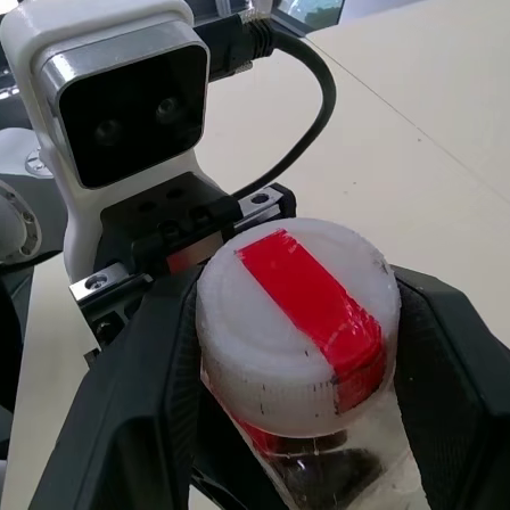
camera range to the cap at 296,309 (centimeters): 8.0
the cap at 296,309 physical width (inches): 1.4
